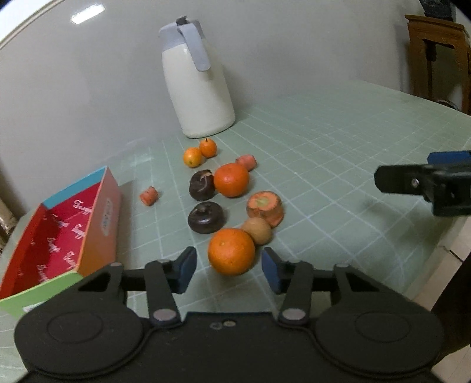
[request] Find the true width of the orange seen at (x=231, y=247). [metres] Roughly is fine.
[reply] Roughly 0.04m
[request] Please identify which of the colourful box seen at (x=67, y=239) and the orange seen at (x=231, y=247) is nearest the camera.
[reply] The orange
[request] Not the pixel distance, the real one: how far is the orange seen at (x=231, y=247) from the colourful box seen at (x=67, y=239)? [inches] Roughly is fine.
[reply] Roughly 11in
